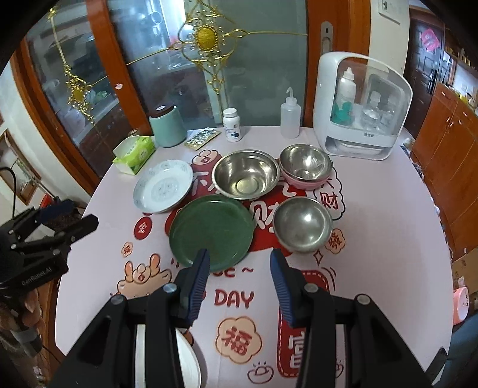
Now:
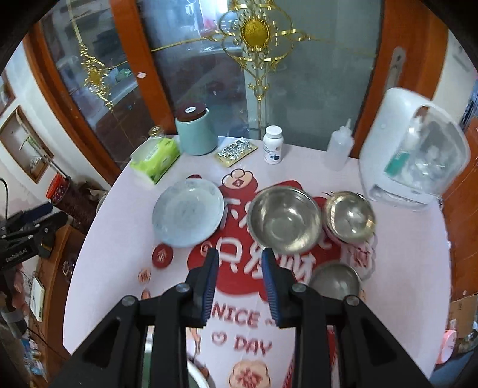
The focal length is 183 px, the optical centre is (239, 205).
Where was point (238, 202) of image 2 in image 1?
[206, 173]
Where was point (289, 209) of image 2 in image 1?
[250, 169]
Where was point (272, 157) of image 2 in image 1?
[232, 134]
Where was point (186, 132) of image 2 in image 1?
[159, 128]
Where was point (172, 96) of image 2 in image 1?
[147, 103]
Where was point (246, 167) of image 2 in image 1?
[212, 148]
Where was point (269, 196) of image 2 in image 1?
[230, 160]
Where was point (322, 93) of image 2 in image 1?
[268, 76]
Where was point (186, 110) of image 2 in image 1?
[157, 109]
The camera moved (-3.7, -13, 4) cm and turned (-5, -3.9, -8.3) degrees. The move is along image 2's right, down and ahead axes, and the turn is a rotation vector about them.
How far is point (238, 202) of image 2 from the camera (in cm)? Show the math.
Match in image 1: (206, 173)
Lens distortion: small
Corrected for the turn = (206, 173) rotated by (5, 3.9, 8.3) degrees = (224, 153)
Disparity in y = 153 − 202 = -49 px
Pixels from centre = 153 − 205 = -52 px
Depth = (focal length × move down − pixels from centre × move ahead) ÷ disparity = (183 × (-13) − (-52) × 4) ÷ (-49) = (-2379 − (-208)) ÷ (-49) = -2171 ÷ (-49) = 44.3 cm
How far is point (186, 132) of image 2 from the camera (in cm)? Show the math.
Match in image 1: (159, 128)
Lens distortion: too large to triangulate
Depth ≈ 45.6 cm
